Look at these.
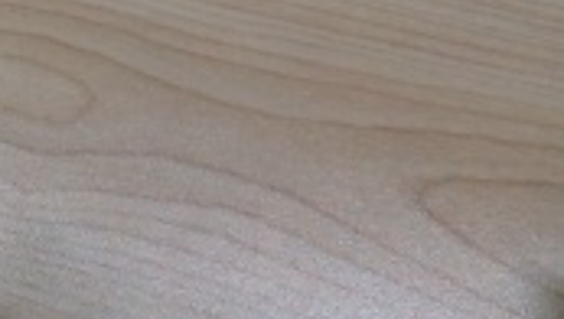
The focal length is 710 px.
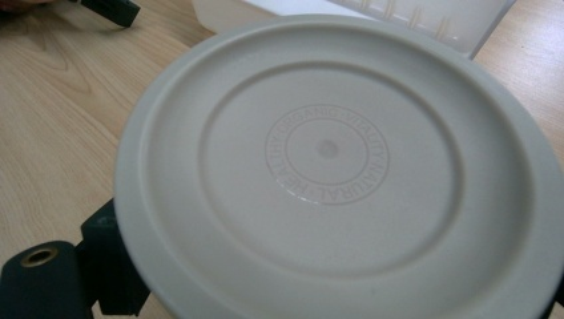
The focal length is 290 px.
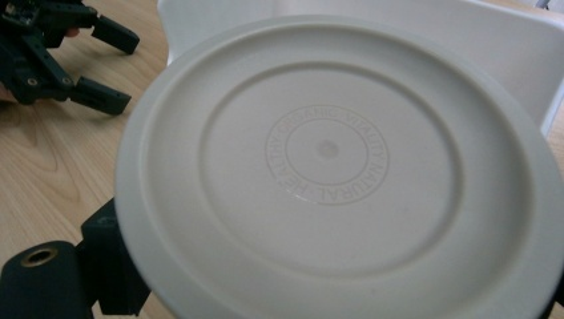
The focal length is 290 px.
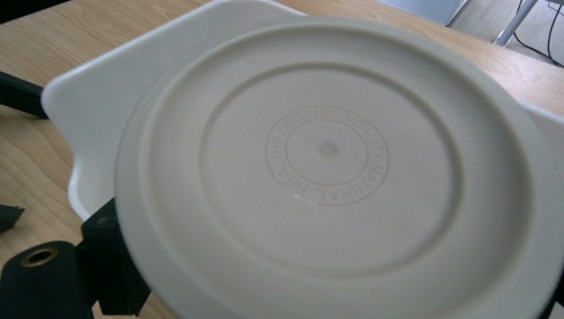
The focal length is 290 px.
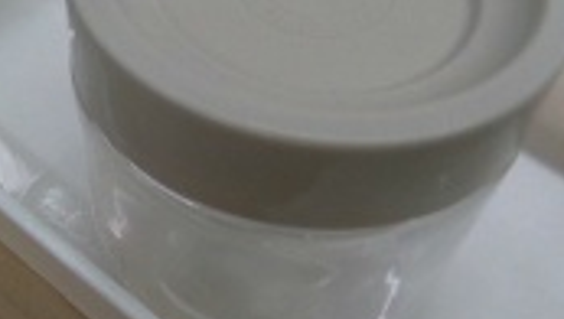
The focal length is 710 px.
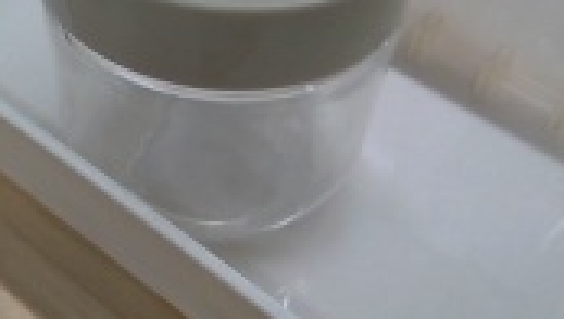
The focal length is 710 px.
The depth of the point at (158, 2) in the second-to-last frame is 10.7 centimeters.
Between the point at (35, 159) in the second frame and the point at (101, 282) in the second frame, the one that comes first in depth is the point at (101, 282) in the second frame.
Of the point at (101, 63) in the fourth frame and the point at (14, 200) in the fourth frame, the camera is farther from the point at (14, 200) in the fourth frame.
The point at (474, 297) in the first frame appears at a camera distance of 10.2 centimeters.
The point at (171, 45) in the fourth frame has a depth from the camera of 15.6 centimeters.
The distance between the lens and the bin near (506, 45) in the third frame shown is 18.6 centimeters.
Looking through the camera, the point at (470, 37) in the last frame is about 23.2 centimeters away.
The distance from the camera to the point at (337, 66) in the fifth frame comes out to 10.5 centimeters.
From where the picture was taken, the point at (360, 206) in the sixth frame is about 20.6 centimeters away.
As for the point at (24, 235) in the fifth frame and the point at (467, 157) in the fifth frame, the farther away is the point at (24, 235) in the fifth frame.
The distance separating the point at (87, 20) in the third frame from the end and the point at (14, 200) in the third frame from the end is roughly 23.4 centimeters.
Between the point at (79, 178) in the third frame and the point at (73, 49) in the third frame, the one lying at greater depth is the point at (73, 49) in the third frame.
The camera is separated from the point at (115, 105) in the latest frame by 15.4 centimeters.
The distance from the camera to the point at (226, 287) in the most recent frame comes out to 13.2 centimeters.
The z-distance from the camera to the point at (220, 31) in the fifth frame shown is 10.7 centimeters.
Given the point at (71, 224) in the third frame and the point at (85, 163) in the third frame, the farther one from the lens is the point at (85, 163) in the third frame.
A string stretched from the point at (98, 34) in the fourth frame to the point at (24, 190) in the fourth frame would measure 19.8 centimeters.
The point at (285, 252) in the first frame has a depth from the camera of 10.3 centimeters.
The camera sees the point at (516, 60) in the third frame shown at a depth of 18.5 centimeters.
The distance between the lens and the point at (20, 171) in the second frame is 17.5 centimeters.
